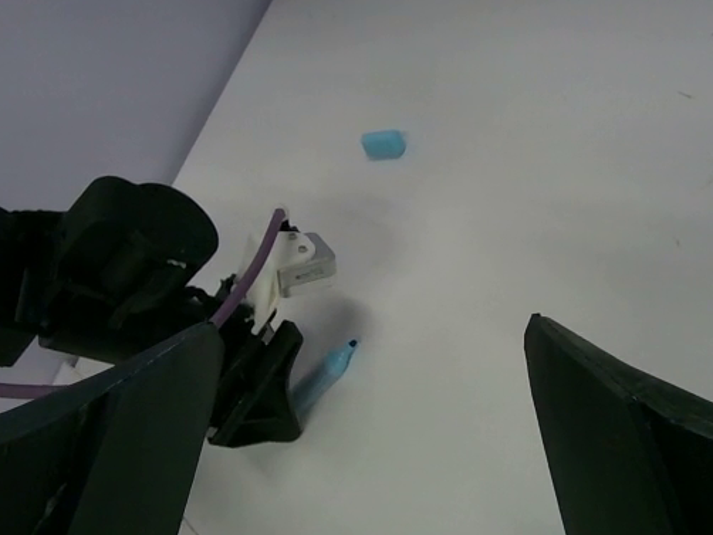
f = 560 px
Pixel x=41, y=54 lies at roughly 69.0 centimeters from the camera.
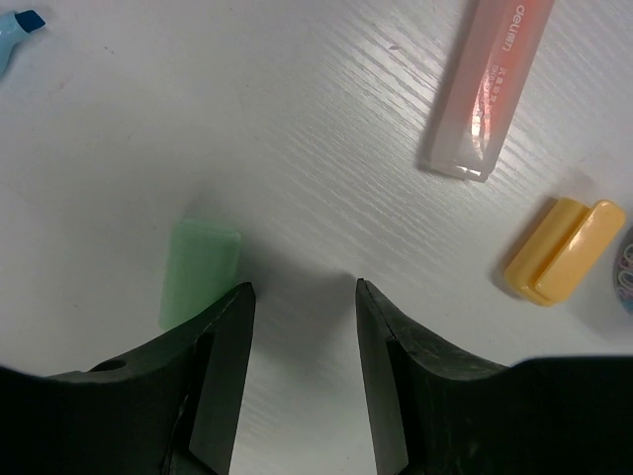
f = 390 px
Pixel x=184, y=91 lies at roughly 12.9 centimeters from the camera.
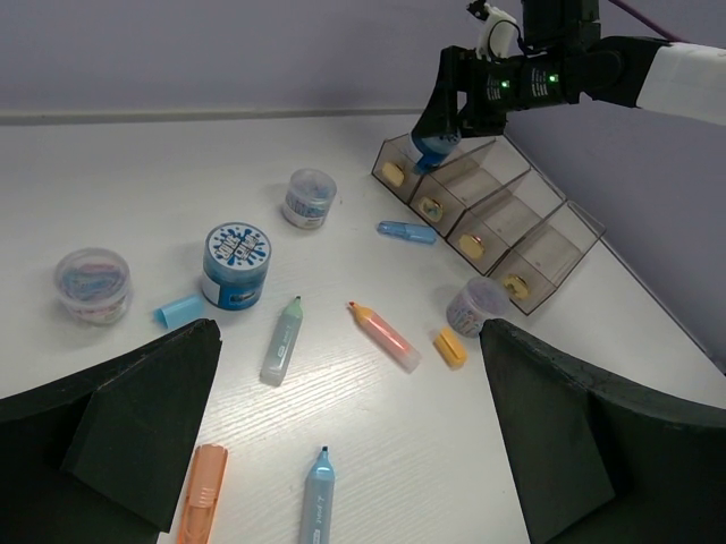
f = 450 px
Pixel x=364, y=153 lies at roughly 70.7 centimeters from the camera.
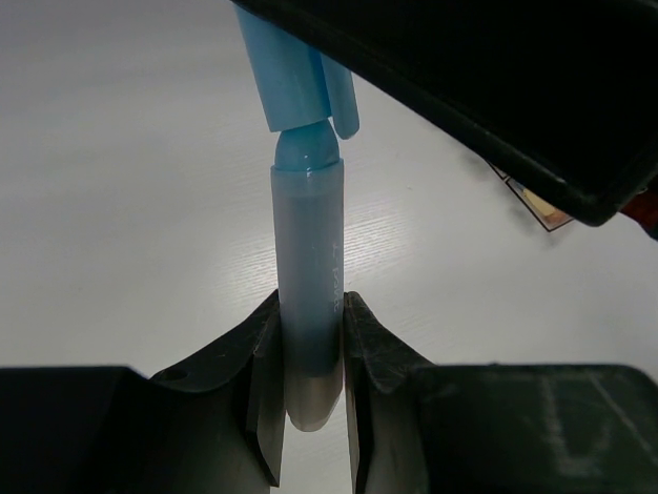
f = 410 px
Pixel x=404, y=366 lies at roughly 7.9 centimeters from the camera.
